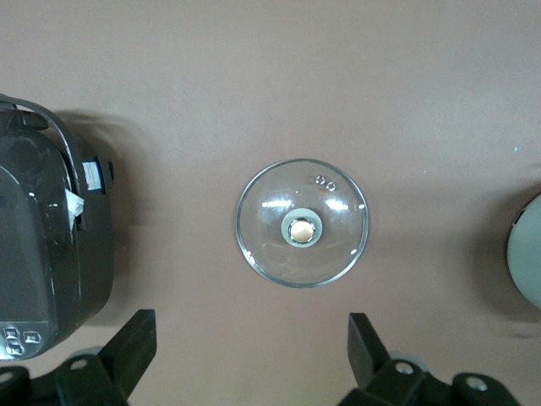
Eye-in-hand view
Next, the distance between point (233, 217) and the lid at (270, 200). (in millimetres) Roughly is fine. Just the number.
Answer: 77
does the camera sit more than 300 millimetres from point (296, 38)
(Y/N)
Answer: Y
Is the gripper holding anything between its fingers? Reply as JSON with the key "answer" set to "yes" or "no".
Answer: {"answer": "no"}
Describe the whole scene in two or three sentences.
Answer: A round clear glass lid with a knob in its middle lies on a plain beige surface. A dark appliance with a handle and some buttons is partly in view on the left, and a pale green rounded object is cut off at the right edge. Two black gripper fingers reach in from the bottom.
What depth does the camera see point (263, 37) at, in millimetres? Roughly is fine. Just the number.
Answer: 557
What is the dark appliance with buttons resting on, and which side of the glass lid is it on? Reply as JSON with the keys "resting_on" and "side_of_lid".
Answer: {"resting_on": "beige surface", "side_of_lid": "left"}
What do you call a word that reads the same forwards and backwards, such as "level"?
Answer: A palindrome
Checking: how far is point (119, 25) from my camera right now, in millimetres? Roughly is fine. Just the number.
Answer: 568
